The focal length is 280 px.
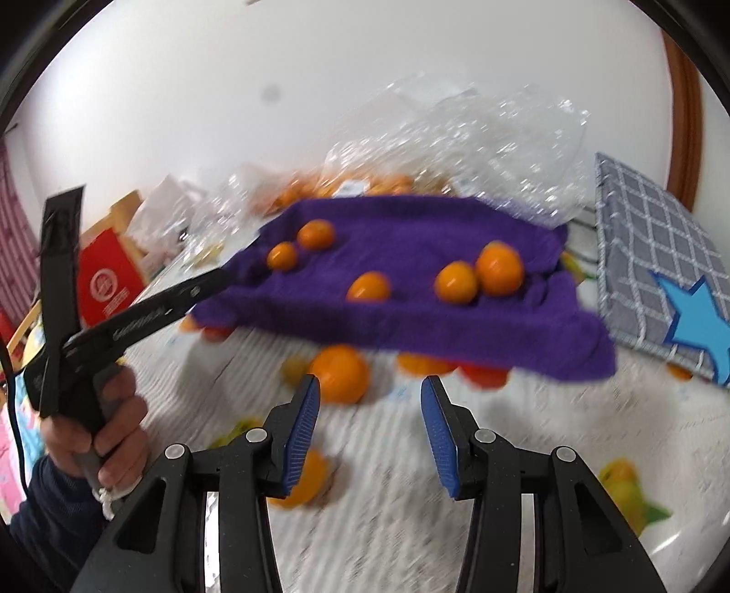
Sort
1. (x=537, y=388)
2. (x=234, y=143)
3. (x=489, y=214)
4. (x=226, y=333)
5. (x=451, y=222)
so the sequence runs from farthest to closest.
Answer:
(x=234, y=143), (x=451, y=222), (x=489, y=214), (x=226, y=333), (x=537, y=388)

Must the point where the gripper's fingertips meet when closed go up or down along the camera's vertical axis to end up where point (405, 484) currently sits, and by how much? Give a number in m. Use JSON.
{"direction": "down", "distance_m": 0.061}

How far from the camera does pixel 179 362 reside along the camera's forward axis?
0.229m

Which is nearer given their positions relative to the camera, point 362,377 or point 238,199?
point 362,377

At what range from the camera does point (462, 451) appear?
0.233ft

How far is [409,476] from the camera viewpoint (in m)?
0.138

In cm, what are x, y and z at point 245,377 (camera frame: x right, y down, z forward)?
(-10.2, 5.5, 20.9)

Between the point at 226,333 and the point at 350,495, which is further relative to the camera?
the point at 226,333

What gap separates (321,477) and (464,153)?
39.9 cm

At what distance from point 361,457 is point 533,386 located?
123 millimetres

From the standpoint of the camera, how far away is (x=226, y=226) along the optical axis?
39.8cm

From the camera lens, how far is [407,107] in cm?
36.5

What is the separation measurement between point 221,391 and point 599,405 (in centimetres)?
28.6

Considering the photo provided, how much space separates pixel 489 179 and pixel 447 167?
0.229 ft

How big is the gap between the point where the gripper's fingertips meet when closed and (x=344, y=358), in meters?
0.049

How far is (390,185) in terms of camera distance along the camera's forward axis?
39.3 centimetres

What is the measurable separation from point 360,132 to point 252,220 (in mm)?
232

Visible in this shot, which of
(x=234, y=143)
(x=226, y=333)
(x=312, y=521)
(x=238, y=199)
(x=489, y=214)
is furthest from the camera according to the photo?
(x=234, y=143)

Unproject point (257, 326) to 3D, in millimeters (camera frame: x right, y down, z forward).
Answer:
(-104, 15, 245)

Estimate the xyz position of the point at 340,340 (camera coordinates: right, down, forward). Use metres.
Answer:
(-0.023, 0.022, 0.215)

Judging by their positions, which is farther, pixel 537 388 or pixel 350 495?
pixel 537 388

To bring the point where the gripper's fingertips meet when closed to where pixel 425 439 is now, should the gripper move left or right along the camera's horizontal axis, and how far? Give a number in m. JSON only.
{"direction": "right", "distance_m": 0.032}

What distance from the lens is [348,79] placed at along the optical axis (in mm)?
379

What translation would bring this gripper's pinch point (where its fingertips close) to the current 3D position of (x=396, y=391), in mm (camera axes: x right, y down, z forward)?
(16, 18, 54)

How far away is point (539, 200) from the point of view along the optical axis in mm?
269

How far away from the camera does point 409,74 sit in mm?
351

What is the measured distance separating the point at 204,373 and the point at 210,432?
0.064 m
